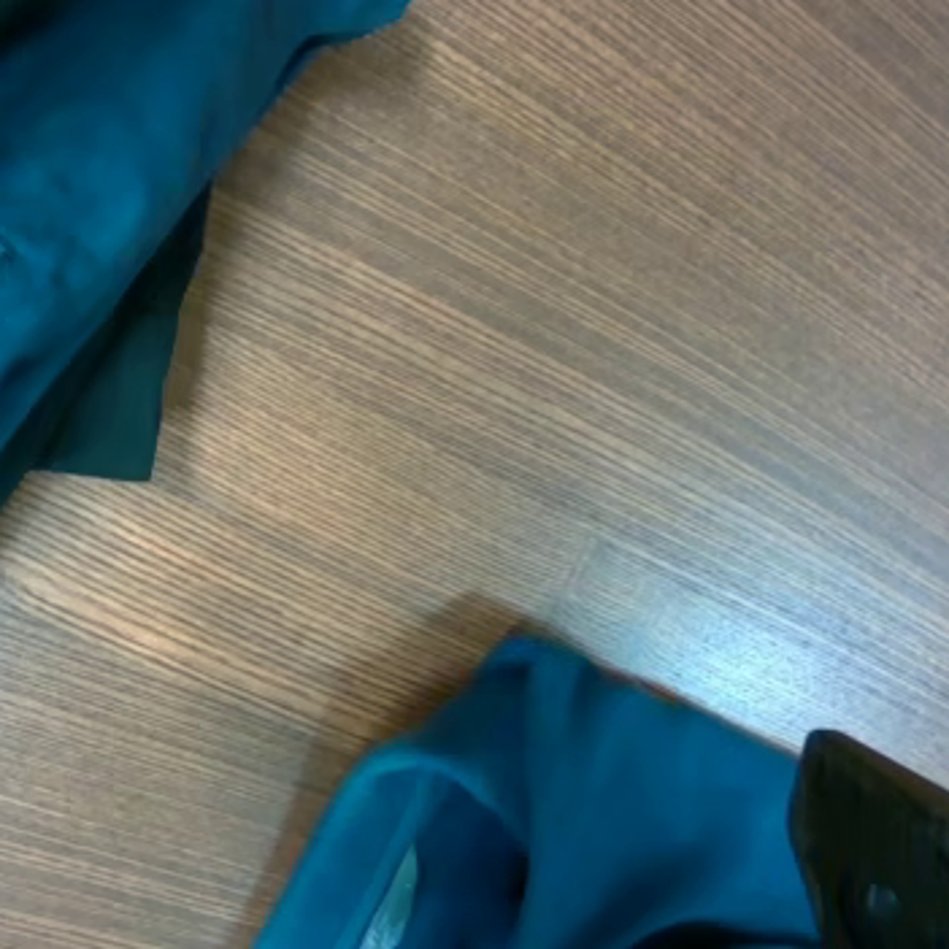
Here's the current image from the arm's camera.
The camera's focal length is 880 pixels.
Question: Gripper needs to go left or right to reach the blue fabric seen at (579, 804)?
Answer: right

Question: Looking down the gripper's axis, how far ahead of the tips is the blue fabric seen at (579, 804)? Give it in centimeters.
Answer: 13.4

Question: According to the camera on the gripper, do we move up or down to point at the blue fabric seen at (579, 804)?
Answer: down

